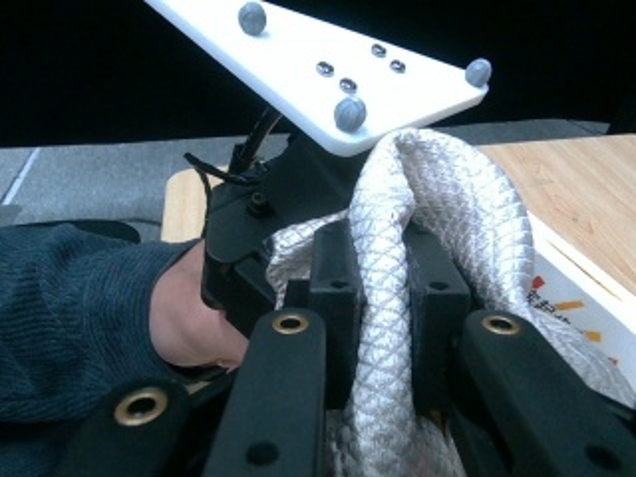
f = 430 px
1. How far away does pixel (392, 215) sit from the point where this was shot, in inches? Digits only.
3.6
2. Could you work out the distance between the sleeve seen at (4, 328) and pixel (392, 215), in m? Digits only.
0.209
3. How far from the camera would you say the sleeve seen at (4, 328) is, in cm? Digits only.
21.0
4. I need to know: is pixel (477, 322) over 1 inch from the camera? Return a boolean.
true
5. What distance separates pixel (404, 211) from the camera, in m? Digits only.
0.094
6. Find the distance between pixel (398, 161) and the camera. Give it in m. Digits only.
0.098
